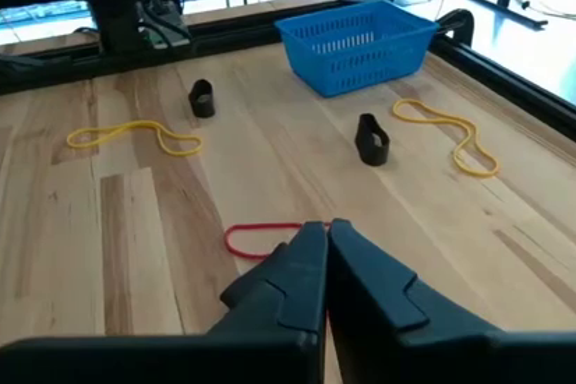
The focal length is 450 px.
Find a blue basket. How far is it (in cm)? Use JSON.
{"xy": [378, 43], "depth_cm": 46.9}
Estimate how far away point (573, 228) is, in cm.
32.0
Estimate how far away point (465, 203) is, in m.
0.346
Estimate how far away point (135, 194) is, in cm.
37.6
